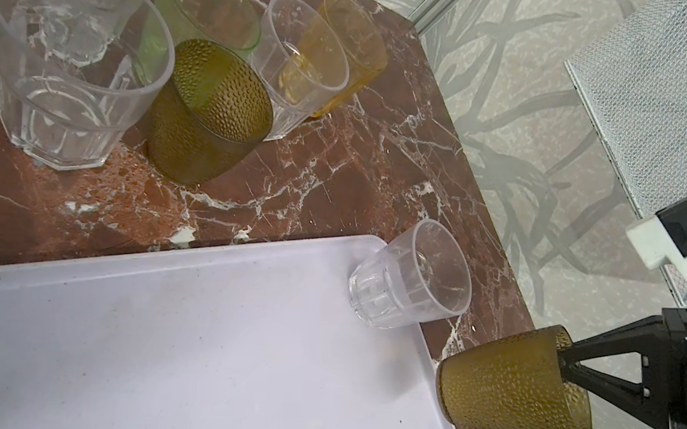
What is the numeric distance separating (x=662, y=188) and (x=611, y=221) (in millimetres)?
76

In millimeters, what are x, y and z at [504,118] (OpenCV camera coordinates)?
(292, -159, 743)

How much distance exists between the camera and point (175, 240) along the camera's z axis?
0.285 m

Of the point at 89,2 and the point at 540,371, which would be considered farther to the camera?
the point at 540,371

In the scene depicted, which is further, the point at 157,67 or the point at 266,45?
the point at 266,45

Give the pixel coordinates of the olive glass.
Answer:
(511, 389)

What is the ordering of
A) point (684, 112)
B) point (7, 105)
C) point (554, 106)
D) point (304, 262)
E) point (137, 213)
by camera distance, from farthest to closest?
point (554, 106)
point (684, 112)
point (304, 262)
point (137, 213)
point (7, 105)

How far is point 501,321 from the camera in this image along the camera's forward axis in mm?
575

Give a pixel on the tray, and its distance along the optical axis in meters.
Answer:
[142,400], 0.222 meters

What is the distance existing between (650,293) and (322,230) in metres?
0.543

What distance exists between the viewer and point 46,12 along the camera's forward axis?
23.2cm

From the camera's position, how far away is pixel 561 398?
28.4 centimetres

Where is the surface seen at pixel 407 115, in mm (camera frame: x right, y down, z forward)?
(99, -139, 629)

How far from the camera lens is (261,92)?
11.69 inches

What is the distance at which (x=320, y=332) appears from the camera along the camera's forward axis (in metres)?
0.335

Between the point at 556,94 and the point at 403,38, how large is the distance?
0.897 feet

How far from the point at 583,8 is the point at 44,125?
0.746 m

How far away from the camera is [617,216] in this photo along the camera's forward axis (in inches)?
24.82

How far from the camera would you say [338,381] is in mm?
325
